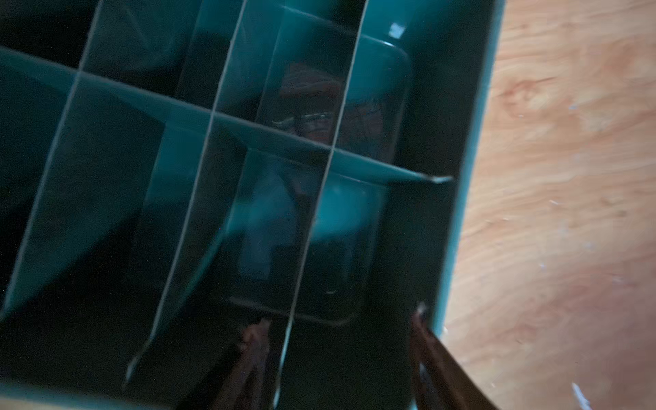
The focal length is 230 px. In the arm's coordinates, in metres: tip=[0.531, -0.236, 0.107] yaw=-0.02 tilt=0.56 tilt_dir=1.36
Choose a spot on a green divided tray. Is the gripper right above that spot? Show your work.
Green divided tray: at (242, 192)
Going straight down, the gripper lands at: (318, 277)
Offset right in the picture: about -0.057 m
Offset up in the picture: about 0.061 m
Picture right, in the arm's axes = (cos(yaw), sin(yaw)) = (cos(-0.02), sin(-0.02)) = (1.000, -0.020)
Picture up, in the arm's axes = (-sin(yaw), cos(yaw)) = (0.020, 1.000)
Move = offset right * picture right + offset up * picture up = -0.057 * (1.000, -0.020) + 0.061 * (0.020, 1.000) = (-0.056, 0.062) m
Target = tip + move = (0.531, -0.236) + (-0.056, 0.062) = (0.475, -0.174) m
Length of the move = sqrt((-0.056)^2 + 0.062^2) = 0.084 m
Lined up (within 0.02 m)? 0.084 >= 0.02, so no
